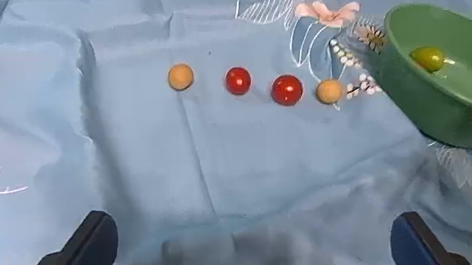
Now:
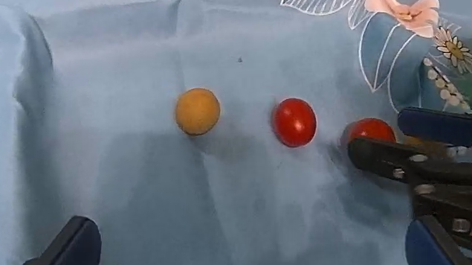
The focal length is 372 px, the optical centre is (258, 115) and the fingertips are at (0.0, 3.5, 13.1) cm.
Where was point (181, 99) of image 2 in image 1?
[170, 71]
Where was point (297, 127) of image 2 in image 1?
[238, 82]
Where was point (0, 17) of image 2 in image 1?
[60, 31]
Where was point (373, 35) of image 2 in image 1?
[299, 31]
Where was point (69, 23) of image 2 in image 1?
[103, 35]
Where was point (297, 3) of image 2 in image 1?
[246, 16]
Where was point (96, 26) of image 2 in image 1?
[120, 36]
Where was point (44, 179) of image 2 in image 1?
[94, 113]
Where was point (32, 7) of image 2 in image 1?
[79, 26]
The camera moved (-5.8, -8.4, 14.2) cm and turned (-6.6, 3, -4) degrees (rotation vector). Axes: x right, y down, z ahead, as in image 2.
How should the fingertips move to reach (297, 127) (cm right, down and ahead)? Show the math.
In image 1: (238, 82)
Lens distortion: small
With the camera's turn undone = (238, 82) rotated by (6.6, -3, 4) degrees = (222, 36)
Parallax in y = 36 - 127 = -91 px
Pixels from centre = 36 - 115 = -79 px
Depth = (focal length × move down - pixels from centre × move ahead) / parallax = (372 × (-8.4) - (-79) × 14.2) / (-91) = (-3124.8 - (-1121.8)) / (-91) = -2003 / (-91) = 22.0 cm
Right of the camera = (x - centre x) × depth / focal length = (297 - 258) × 22.0 / 372 = 2.3 cm
Down from the camera = (y - centre y) × depth / focal length = (127 - 115) × 22.0 / 372 = 0.7 cm
From the fingertips = (right, down, depth) - fingertips = (2.3, 0.7, 22.0) - (0.0, 3.5, 13.1) = (2.3, -2.8, 8.9) cm
Between the fingers? no
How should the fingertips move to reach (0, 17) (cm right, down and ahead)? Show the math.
In image 1: (60, 31)
Lens distortion: large, but it mostly cancels out here
With the camera's turn undone = (60, 31) rotated by (6.6, -3, 4) degrees = (35, -34)
Parallax in y = -34 - 17 = -51 px
Pixels from centre = -34 - 115 = -149 px
Depth = (focal length × move down - pixels from centre × move ahead) / parallax = (372 × (-8.4) - (-149) × 14.2) / (-51) = (-3124.8 - (-2115.8)) / (-51) = -1009 / (-51) = 19.8 cm
Right of the camera ≈ -17.3 cm
Down from the camera ≈ -6.5 cm
From the fingertips = (right, down, depth) - fingertips = (-17.3, -6.5, 19.8) - (0.0, 3.5, 13.1) = (-17.3, -10.0, 6.7) cm
Between the fingers? no
